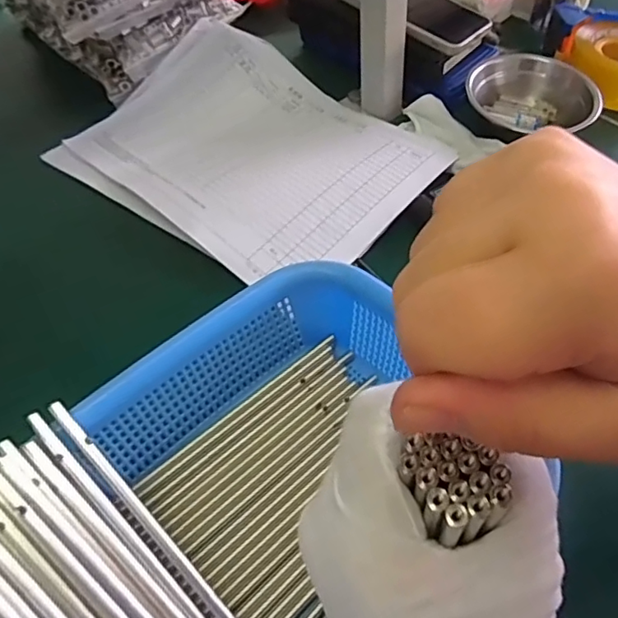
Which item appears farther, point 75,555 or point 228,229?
point 228,229

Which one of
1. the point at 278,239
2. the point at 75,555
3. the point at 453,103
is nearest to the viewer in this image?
the point at 75,555

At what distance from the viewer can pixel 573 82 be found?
0.481 m

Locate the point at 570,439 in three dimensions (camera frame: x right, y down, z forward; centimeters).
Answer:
(5.6, 2.7, 11.5)

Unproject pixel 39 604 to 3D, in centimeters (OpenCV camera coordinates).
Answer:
(-10.7, 12.1, 29.0)

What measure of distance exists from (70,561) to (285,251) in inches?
9.23

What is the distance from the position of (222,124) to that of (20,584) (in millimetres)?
399

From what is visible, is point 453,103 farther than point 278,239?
Yes

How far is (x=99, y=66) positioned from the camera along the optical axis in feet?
1.906

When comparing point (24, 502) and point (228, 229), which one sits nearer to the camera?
point (24, 502)

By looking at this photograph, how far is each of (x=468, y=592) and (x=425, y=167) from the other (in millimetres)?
373

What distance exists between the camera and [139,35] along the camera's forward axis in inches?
21.53

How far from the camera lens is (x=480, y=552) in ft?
0.529

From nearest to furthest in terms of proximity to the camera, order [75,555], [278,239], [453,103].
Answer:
[75,555], [278,239], [453,103]

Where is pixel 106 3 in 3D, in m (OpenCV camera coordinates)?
(-0.172, -0.274, 0.510)

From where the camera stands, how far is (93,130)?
1.811ft

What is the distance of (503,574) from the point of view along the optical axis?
0.527 ft

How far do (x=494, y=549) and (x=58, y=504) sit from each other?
217 millimetres

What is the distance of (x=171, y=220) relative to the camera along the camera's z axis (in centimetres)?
47.0

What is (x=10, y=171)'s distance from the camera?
0.644 metres

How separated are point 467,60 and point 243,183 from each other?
0.882ft

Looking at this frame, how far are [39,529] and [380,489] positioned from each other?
199mm

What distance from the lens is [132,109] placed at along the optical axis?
55.8 centimetres
